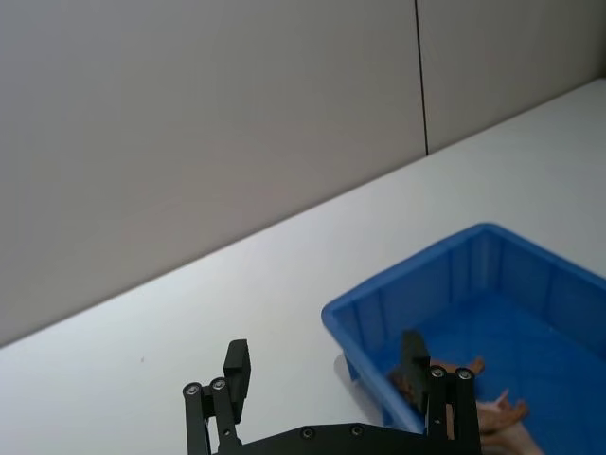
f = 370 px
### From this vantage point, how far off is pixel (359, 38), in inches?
About 19.2 inches.

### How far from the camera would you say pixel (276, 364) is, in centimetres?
Its depth is about 33.5 centimetres.

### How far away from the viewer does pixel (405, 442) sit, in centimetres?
11.8 centimetres from the camera.

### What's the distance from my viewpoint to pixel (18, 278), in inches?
Close to 15.8 inches.

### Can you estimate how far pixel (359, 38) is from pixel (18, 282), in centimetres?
Roughly 49.9 centimetres in a straight line.

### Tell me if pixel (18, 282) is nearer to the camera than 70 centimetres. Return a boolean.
True

